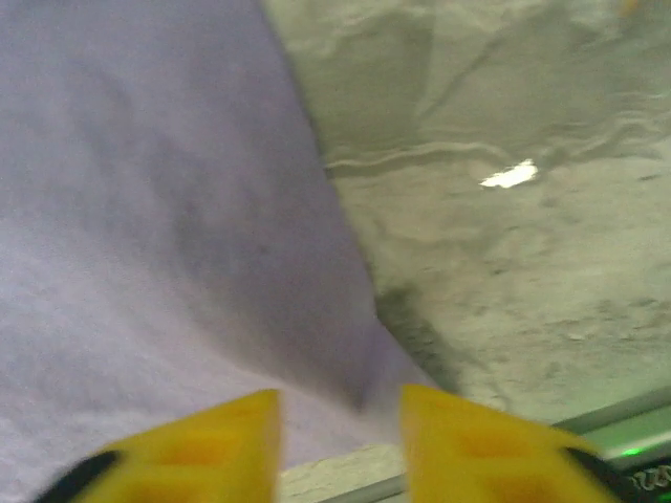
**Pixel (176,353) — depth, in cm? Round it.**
Pixel (176,353) sits about 12 cm away.

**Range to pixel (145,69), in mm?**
About 89 mm from the camera.

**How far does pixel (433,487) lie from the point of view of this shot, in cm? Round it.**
6 cm.

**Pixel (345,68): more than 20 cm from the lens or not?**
No.

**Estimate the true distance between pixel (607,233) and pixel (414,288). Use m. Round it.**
My estimate is 0.05 m.

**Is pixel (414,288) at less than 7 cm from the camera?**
No.

